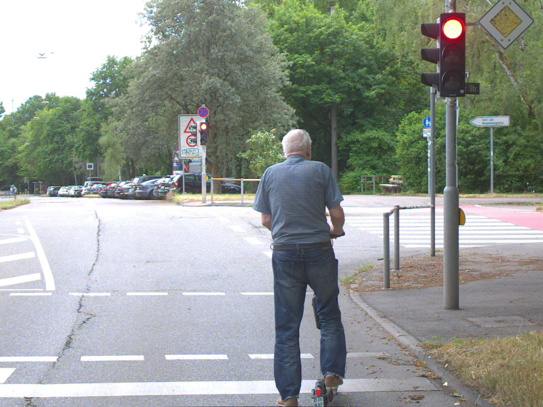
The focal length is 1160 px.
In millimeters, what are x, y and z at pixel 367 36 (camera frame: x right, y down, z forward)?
(5023, -8697, 60774)

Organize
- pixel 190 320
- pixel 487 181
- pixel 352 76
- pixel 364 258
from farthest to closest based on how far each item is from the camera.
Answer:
pixel 352 76 → pixel 487 181 → pixel 364 258 → pixel 190 320

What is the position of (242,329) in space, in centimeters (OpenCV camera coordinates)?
(-29, 125, 1154)

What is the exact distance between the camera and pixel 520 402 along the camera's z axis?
7068mm

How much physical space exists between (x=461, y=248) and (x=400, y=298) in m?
8.55

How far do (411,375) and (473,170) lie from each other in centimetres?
3596

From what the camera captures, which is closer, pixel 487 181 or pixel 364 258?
pixel 364 258

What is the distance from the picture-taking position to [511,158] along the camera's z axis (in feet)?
143

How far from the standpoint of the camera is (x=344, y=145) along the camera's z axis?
206 feet

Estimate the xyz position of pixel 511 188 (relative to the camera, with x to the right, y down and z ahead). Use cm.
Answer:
(903, -55, 4391)

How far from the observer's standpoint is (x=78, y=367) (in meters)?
9.22

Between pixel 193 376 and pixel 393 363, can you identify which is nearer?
pixel 193 376

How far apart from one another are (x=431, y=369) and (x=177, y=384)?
6.71 feet

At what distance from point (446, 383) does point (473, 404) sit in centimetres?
80

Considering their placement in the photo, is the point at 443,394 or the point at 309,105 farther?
the point at 309,105

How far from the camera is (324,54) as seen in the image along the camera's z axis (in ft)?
200

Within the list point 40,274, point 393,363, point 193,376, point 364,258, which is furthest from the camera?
point 364,258

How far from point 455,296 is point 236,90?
1478 inches

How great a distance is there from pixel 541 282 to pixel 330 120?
49.0m

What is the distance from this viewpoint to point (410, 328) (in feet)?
37.3

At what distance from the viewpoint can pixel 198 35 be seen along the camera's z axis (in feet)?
170

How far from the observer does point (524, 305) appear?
41.9ft

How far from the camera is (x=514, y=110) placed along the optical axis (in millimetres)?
44129
